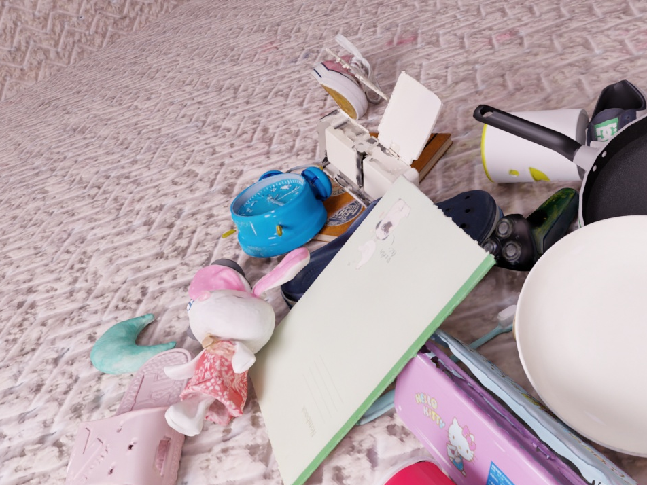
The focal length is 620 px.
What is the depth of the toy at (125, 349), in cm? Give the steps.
Edge pixels: (90, 358), (154, 319)
Physical size parallel to the image plane ≈ 8.6 cm
Size in pixels = sqrt((154 - 90)^2 + (358 - 319)^2) = 75 px
Distance from the camera = focal length * physical size / size in pixels = 620 * 8.6 / 75 = 71.1 cm
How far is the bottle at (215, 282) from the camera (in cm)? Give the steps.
Edge pixels: (186, 332), (245, 277)
Physical size parallel to the image plane ≈ 9.3 cm
Size in pixels = sqrt((245 - 186)^2 + (332 - 277)^2) = 81 px
Distance from the camera = focal length * physical size / size in pixels = 620 * 9.3 / 81 = 71.2 cm
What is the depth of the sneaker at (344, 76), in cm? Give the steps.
Edge pixels: (335, 38), (385, 98)
Physical size parallel to the image plane ≈ 13.3 cm
Size in pixels = sqrt((385 - 335)^2 + (98 - 38)^2) = 78 px
Distance from the camera = focal length * physical size / size in pixels = 620 * 13.3 / 78 = 105.7 cm
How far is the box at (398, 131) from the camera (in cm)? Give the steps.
Edge pixels: (323, 171), (441, 103)
Physical size parallel to the image plane ≈ 15.2 cm
Size in pixels = sqrt((441 - 323)^2 + (171 - 103)^2) = 136 px
Distance from the camera = focal length * physical size / size in pixels = 620 * 15.2 / 136 = 69.3 cm
